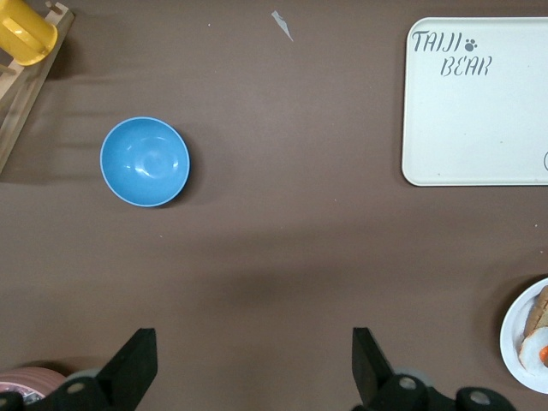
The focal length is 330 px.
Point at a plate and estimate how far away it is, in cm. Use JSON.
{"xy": [512, 327], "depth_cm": 57.7}
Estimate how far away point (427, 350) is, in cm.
59.6
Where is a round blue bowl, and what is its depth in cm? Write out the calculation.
Position in the image: (145, 160)
Opposite edges: (145, 116), (145, 206)
Size in pixels = 206 - 116 = 90 px
True size ≈ 13.7 cm
Depth = focal length * true size / size in pixels = 330 * 13.7 / 90 = 50.2 cm
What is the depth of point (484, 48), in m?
0.53
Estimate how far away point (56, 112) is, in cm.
52.8
